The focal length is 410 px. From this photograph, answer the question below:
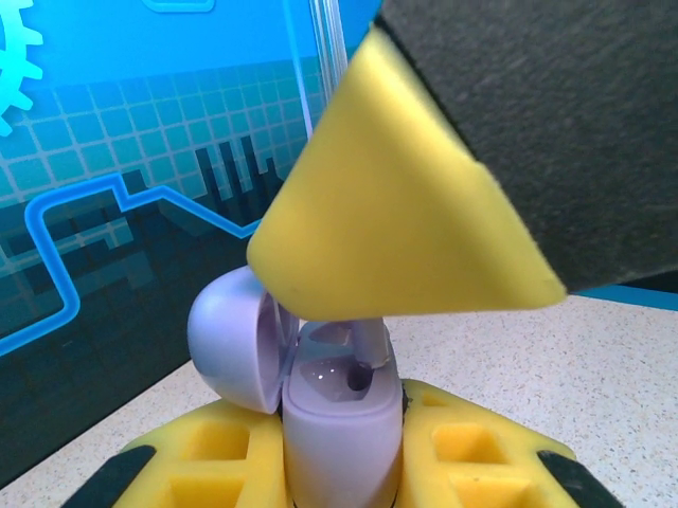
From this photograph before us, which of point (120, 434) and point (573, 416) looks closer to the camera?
point (573, 416)

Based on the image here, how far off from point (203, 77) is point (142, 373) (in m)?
0.43

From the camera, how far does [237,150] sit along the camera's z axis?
661mm

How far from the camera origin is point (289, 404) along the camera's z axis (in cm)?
6.3

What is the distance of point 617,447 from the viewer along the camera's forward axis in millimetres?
381

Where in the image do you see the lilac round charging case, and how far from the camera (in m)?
[339, 423], 0.059 m

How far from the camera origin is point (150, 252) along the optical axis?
0.57m

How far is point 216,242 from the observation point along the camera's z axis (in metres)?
0.65

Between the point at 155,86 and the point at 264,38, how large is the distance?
0.22 metres

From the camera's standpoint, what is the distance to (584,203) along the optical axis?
0.04 meters

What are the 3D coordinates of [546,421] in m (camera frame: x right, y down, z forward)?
(0.213, 0.173, 0.420)

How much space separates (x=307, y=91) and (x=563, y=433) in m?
0.66

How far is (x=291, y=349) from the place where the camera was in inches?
3.03

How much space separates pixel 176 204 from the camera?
0.59 meters

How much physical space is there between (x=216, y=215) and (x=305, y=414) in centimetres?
61.7

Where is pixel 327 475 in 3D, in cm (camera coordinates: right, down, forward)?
(-0.2, 3.3, 6.1)

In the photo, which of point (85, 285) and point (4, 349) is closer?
point (4, 349)

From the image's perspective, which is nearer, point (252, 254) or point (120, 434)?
point (252, 254)
